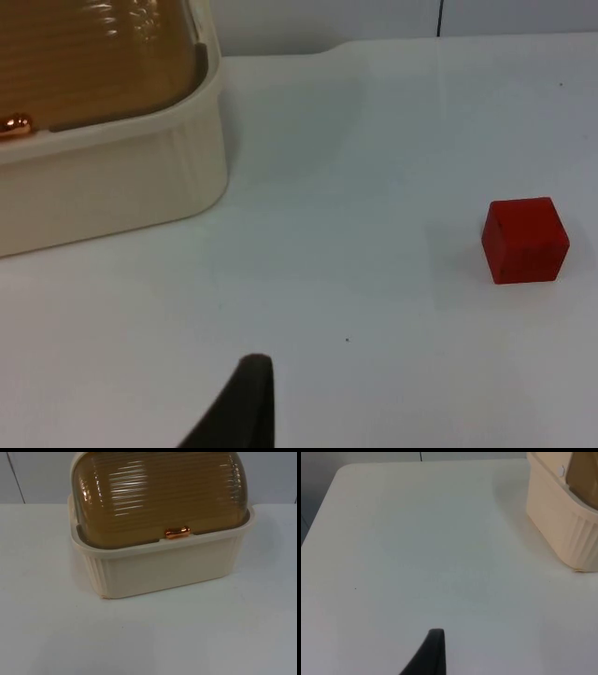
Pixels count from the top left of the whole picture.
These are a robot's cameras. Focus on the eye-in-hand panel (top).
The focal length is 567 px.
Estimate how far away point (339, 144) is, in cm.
62.8
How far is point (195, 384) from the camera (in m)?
0.442
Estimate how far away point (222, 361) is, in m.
0.454
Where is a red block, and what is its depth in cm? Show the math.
Pixel: (525, 240)
Opposite edges: (483, 244), (567, 237)
Span in the image = √((567 − 483)² + (244 − 237)²) = 84 px
Actual span ≈ 7.1 cm
Distance = focal length × actual span / span in the image = 567 × 7.1 / 84 = 47.9 cm
